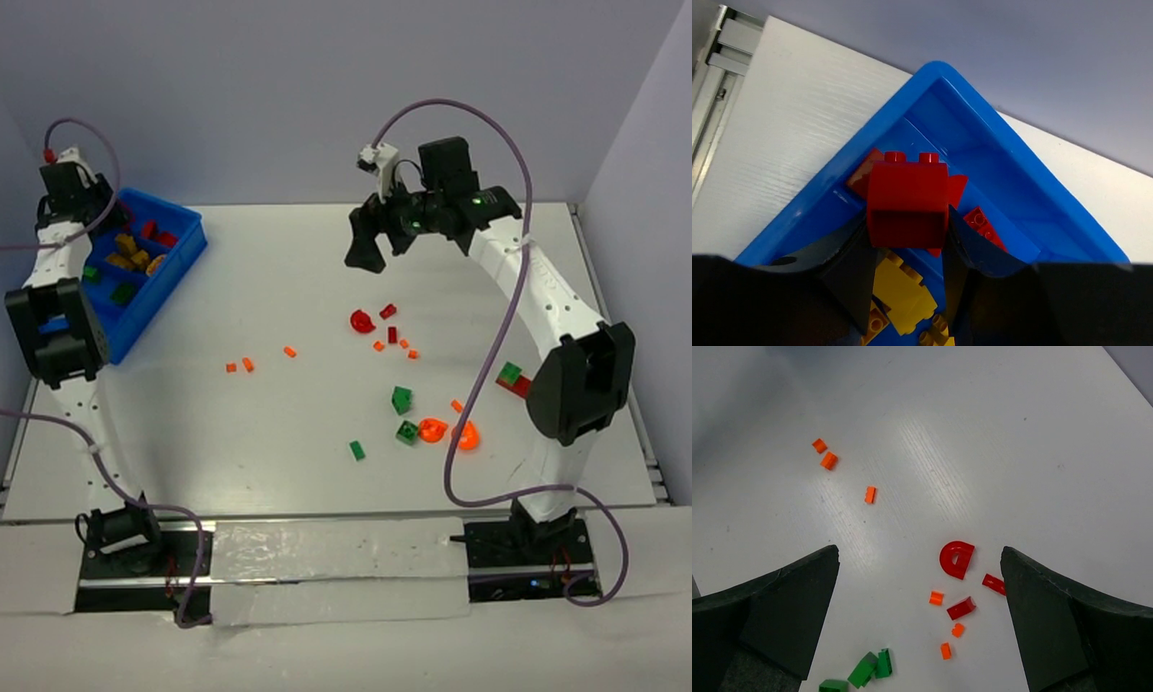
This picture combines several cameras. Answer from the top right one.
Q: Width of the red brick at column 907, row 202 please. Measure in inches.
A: The red brick at column 907, row 202: about 1.3 in.
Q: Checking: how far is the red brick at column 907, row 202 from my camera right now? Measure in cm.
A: Roughly 11.6 cm from the viewpoint.
